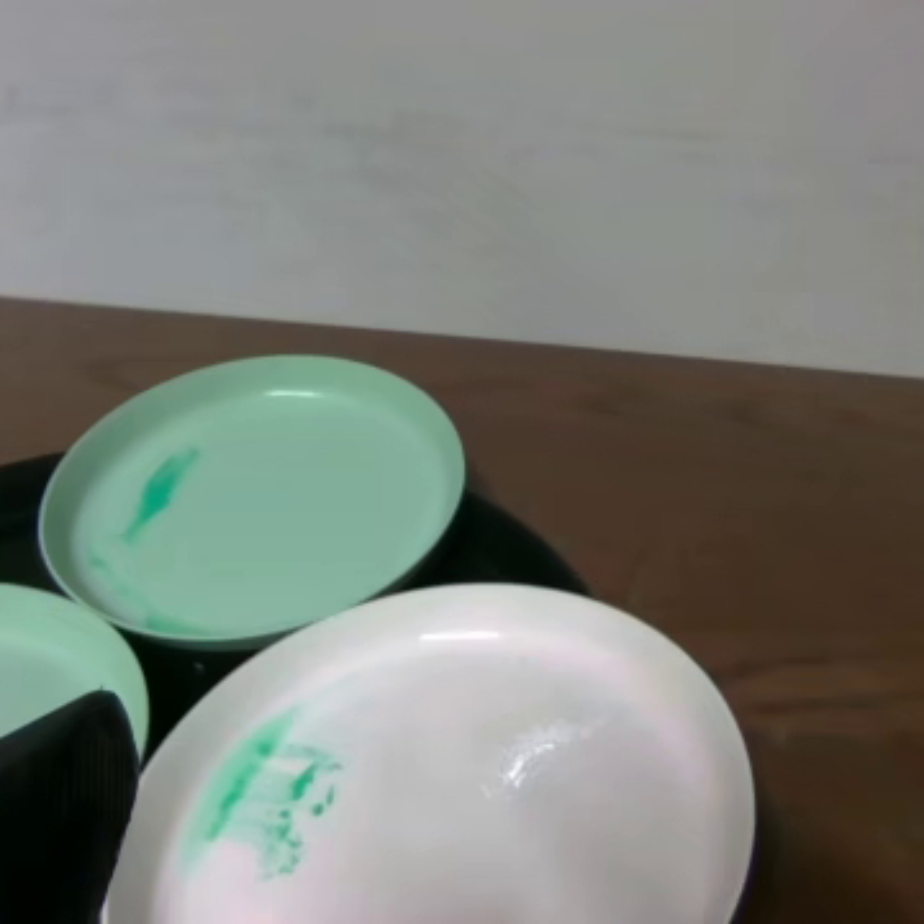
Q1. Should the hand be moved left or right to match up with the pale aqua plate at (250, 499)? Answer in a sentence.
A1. For the pale aqua plate at (250, 499), it's left.

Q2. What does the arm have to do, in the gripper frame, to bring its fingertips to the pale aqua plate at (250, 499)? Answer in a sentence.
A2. Move the gripper 13.4cm left, 10.8cm down and 27.5cm forward.

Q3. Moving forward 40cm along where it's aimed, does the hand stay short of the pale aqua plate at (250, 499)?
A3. no

